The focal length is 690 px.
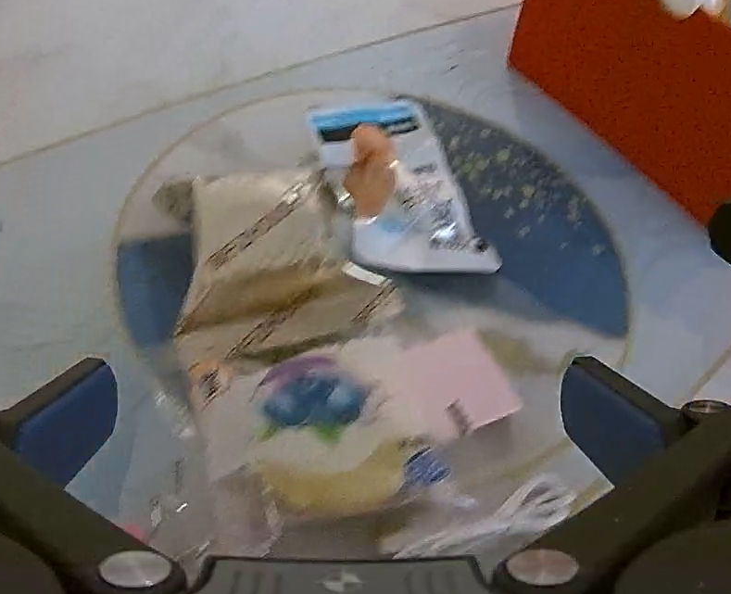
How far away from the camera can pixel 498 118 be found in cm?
40.1

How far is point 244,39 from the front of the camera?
41.9cm

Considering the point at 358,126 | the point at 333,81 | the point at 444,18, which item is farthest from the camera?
the point at 444,18

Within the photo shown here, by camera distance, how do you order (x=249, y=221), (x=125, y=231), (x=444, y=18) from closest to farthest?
(x=249, y=221), (x=125, y=231), (x=444, y=18)

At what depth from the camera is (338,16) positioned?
1.482ft

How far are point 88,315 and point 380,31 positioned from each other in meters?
0.281

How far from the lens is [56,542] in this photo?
0.215 feet

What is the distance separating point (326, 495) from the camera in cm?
21.1

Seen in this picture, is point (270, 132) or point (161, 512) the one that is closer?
point (161, 512)

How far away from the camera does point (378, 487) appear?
21.7cm

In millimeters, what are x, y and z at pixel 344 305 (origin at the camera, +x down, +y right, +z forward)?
(3, -8, 272)

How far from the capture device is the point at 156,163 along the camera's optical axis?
339 millimetres

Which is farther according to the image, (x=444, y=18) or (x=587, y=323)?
(x=444, y=18)

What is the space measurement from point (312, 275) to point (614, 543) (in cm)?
20.7

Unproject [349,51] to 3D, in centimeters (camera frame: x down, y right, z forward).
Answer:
(-15.6, -1.0, 42.4)

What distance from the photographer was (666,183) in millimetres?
372

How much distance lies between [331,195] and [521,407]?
0.118 m

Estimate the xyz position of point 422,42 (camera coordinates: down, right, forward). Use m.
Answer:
(-0.170, 0.040, 0.444)

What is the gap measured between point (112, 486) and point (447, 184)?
0.707 feet

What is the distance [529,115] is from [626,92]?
64mm

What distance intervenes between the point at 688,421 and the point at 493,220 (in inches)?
10.03

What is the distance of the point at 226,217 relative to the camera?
0.265m
